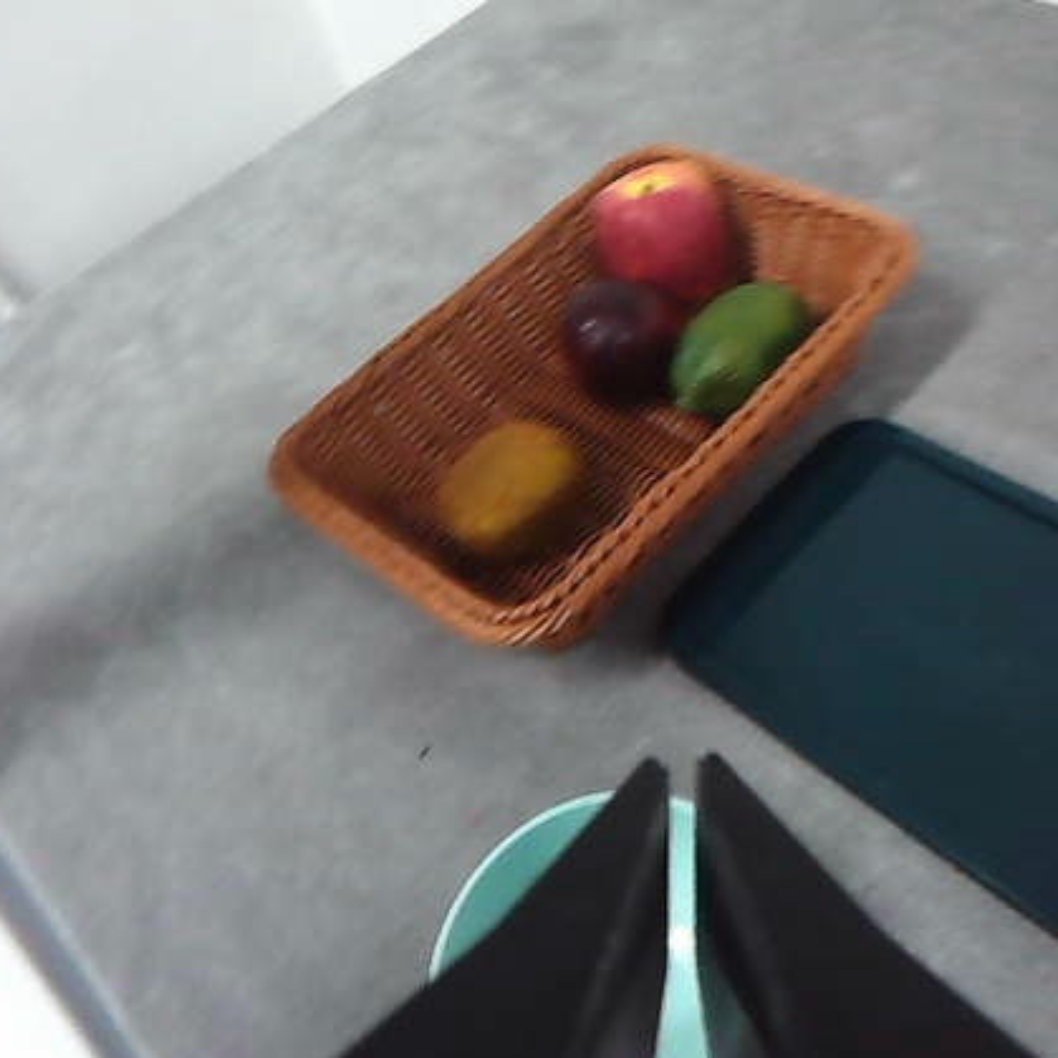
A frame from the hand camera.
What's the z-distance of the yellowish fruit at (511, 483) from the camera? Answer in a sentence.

Measured from the camera, the yellowish fruit at (511, 483) is 0.508 meters away.

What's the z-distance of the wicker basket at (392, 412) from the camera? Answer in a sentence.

Measured from the camera, the wicker basket at (392, 412) is 0.574 meters away.

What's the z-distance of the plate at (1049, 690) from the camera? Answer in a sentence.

Measured from the camera, the plate at (1049, 690) is 0.451 meters away.

